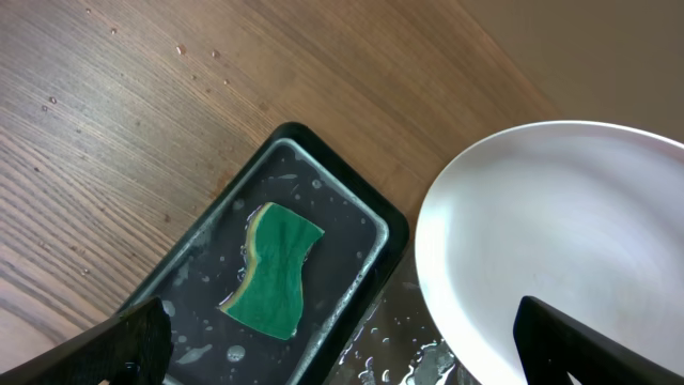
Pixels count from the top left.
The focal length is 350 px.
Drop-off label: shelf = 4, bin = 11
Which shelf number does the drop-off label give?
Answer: Shelf 4
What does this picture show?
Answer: A green sponge sits in a wet black tray next to a white round dish on a wooden surface, with dark gripper fingers at the bottom edge.
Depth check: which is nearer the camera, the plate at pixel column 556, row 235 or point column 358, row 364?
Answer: The plate at pixel column 556, row 235.
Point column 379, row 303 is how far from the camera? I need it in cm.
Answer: ~40.2 centimetres.
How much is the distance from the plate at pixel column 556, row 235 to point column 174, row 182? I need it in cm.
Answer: ~31.6 centimetres.
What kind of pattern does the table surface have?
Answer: The table has a brown wood-grain pattern with streaky lines.
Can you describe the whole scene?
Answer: A wood-grain surface holds a dark rectangular tray with a wavy green sponge piece in it, and a large white round dish is to the right. Water drops are scattered over the tray and table. Two dark gripper fingers reach in from the bottom of the view.
